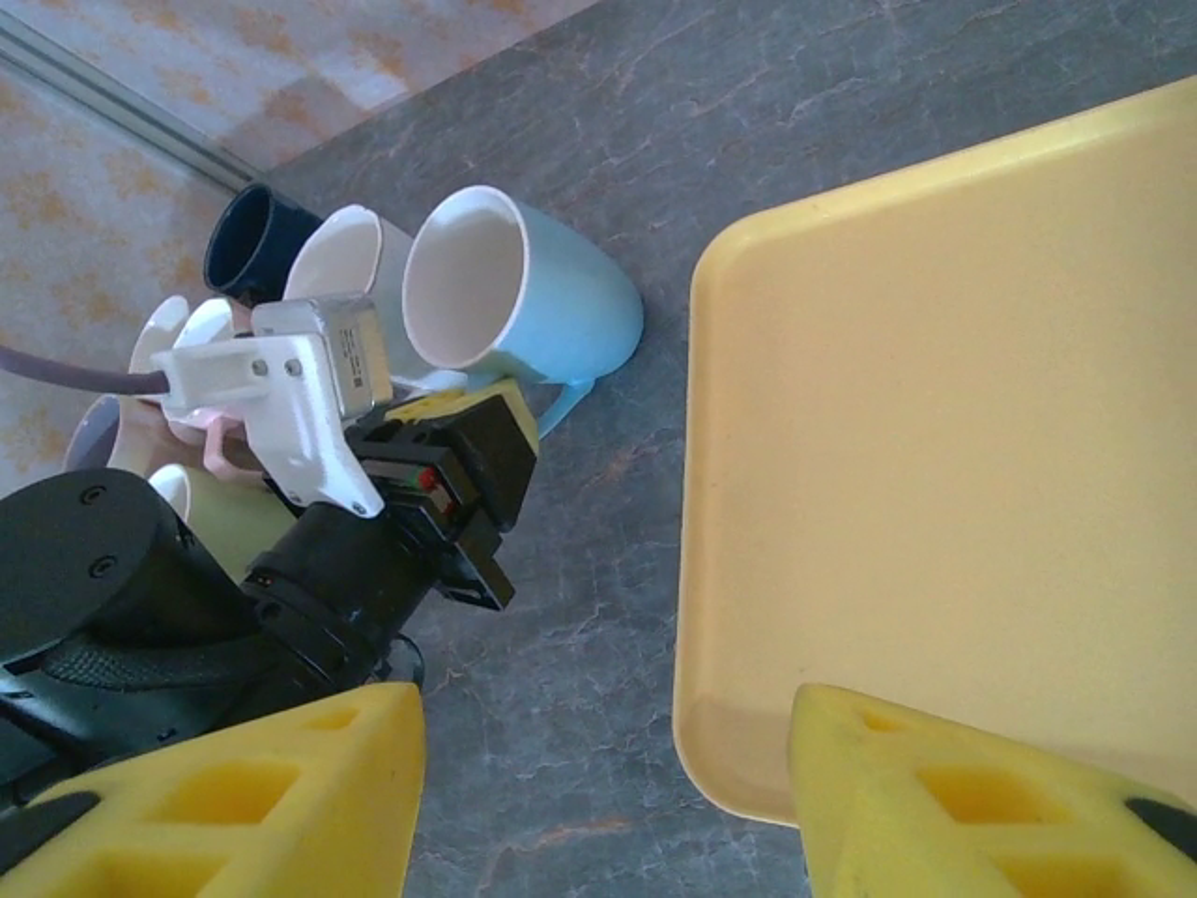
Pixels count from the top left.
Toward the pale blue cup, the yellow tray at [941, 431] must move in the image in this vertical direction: up.
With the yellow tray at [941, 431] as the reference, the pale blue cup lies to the left in the picture.
